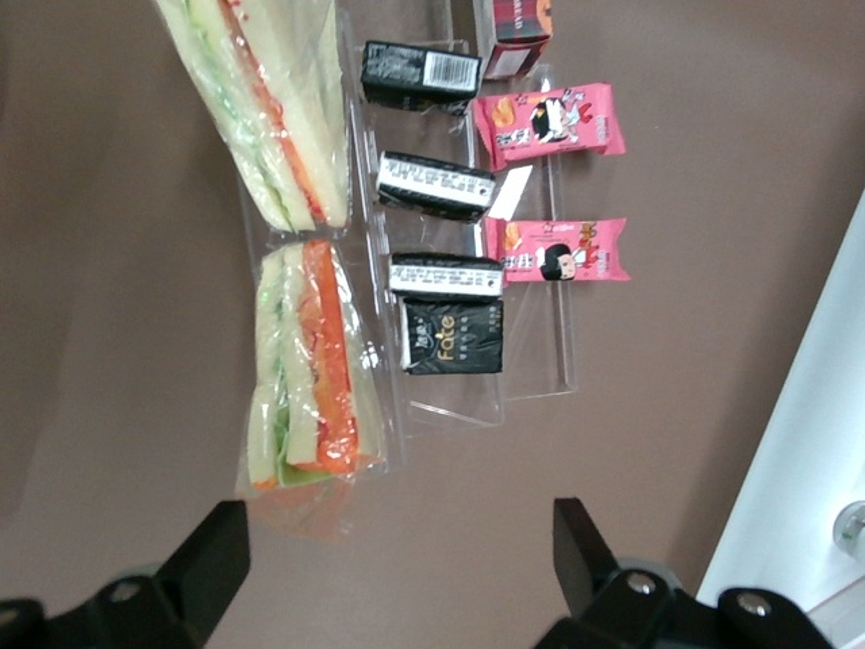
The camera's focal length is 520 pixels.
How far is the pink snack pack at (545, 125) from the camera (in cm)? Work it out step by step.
Actual span ≈ 10.6 cm
Endpoints: (481, 134), (615, 117)
Apparent span = √((615 − 481)² + (134 − 117)²) = 135 px
Depth = focal length × actual span / apparent span = 520 × 10.6 / 135 = 40.8 cm
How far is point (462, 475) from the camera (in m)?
0.51
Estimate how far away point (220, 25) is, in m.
0.21
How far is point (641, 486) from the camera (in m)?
0.53
